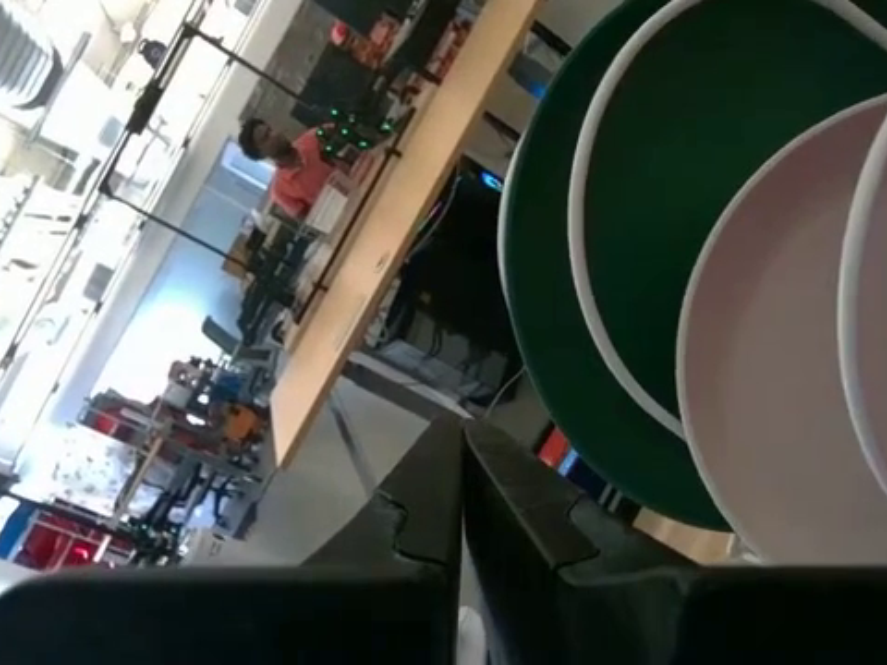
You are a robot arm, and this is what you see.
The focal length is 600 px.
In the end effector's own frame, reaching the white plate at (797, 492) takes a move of 13.2 cm right, 7.1 cm down and 8.8 cm forward.
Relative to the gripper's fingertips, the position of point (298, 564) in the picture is lower.
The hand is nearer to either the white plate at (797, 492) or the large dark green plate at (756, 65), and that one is the white plate.
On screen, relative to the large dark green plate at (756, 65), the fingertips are lower.
